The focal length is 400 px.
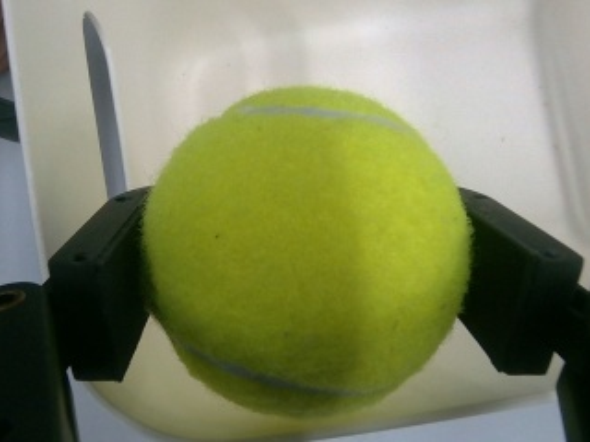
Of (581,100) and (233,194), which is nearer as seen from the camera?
(233,194)

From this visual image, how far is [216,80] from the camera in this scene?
0.23 meters

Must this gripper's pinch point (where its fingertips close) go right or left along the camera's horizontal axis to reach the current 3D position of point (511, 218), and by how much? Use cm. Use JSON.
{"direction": "right", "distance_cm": 4.5}

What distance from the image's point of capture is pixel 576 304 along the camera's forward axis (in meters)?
0.07

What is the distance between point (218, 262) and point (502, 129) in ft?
0.75

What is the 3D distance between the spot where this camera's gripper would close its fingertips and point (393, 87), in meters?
0.16

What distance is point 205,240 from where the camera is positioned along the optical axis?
6.6 cm

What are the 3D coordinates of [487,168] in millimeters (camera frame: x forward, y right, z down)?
(238, 110, -30)

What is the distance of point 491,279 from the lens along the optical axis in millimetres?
84

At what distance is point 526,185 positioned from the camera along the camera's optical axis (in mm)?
239

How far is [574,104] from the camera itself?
240 millimetres

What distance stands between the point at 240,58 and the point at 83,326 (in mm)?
201

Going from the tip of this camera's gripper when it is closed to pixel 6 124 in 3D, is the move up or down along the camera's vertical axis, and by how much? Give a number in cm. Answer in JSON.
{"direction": "up", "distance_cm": 3.8}

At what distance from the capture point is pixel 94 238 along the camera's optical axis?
0.238ft

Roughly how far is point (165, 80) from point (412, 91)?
14.3 cm

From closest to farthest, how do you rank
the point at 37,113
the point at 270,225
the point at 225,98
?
the point at 270,225 → the point at 37,113 → the point at 225,98

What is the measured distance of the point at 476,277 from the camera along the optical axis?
8.9 centimetres

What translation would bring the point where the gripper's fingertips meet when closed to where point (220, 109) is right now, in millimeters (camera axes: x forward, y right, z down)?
(117, -44, -71)

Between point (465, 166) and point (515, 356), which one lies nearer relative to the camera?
point (515, 356)

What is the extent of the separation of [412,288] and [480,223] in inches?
1.13

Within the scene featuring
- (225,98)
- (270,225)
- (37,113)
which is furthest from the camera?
(225,98)

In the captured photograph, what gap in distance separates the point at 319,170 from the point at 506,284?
0.142 ft

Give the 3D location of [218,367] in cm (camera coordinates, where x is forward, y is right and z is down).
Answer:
(7.0, -1.4, 2.6)

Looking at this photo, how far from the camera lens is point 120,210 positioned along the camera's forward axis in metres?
0.08

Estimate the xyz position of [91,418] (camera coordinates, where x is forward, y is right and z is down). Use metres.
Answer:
(0.218, -0.115, 0.112)

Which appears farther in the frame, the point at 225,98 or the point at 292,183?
the point at 225,98

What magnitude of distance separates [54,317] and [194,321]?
0.02 meters
